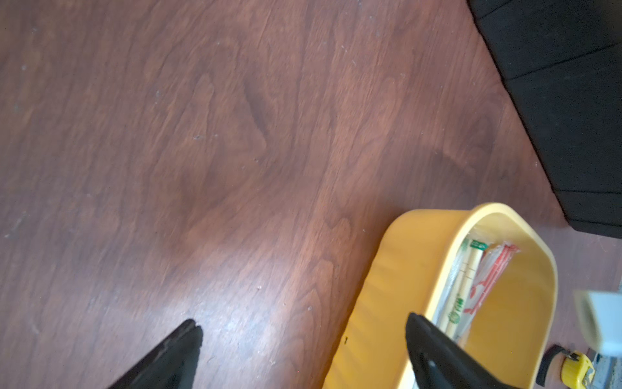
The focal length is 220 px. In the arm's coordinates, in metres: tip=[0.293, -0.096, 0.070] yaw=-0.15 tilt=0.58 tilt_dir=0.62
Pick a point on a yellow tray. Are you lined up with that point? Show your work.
Yellow tray: at (422, 239)
Spot straight below the gripper: (272, 271)
Offset right in the image ≈ 0.092 m
Offset up in the image ≈ 0.018 m
Image right, in the arm's axes = (cos(yaw), sin(yaw)) = (cos(-0.15), sin(-0.15)) = (0.989, -0.149)
Image up, in the arm's axes = (-sin(yaw), cos(yaw)) = (0.149, 0.989)
Move = offset right * image right + offset up * image up = 0.092 * (0.989, -0.149) + 0.018 * (0.149, 0.989) = (0.094, 0.004) m
New position = tip + move = (0.293, -0.096) + (0.094, 0.004) = (0.387, -0.092) m
Length of the move = sqrt(0.094^2 + 0.004^2) = 0.094 m
Lined up (within 0.02 m)? 0.094 >= 0.02, so no
